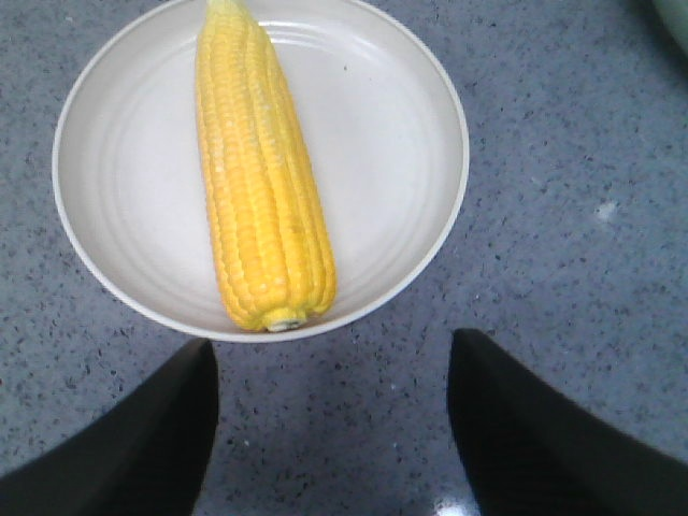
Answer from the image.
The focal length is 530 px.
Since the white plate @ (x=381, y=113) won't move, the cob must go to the right in the image to meet it.
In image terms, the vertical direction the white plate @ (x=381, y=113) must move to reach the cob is down.
